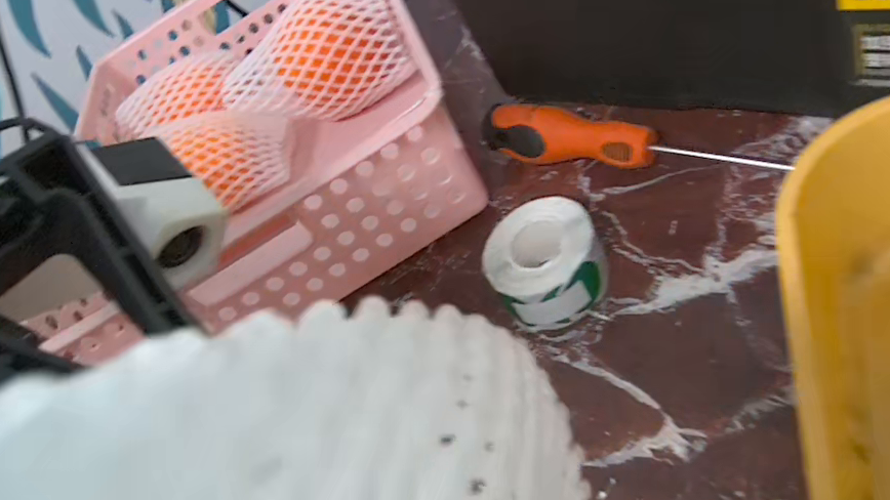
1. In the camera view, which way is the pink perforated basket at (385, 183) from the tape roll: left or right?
Left
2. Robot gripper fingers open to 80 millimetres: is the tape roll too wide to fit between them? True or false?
False
